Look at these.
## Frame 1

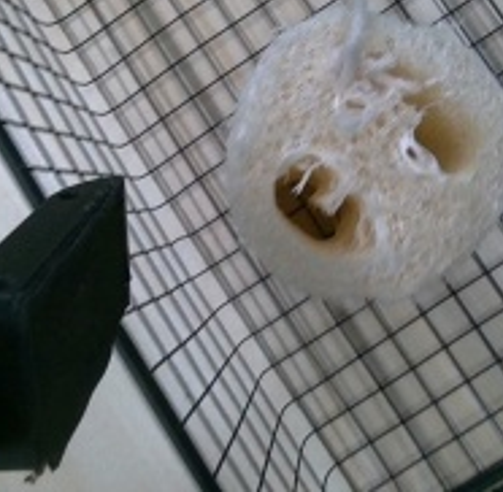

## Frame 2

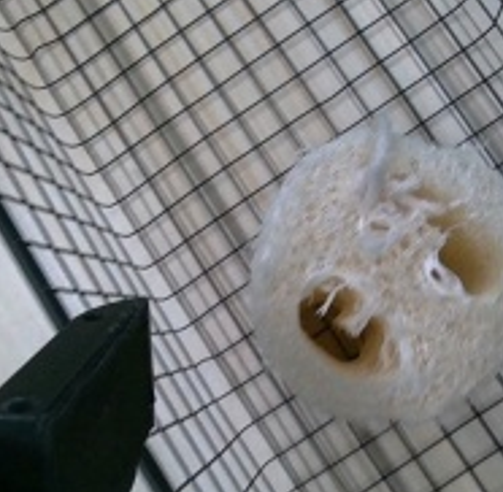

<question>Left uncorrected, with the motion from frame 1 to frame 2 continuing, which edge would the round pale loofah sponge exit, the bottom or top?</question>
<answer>bottom</answer>
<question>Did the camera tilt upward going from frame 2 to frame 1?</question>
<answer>no</answer>
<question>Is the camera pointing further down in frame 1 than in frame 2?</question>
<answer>yes</answer>
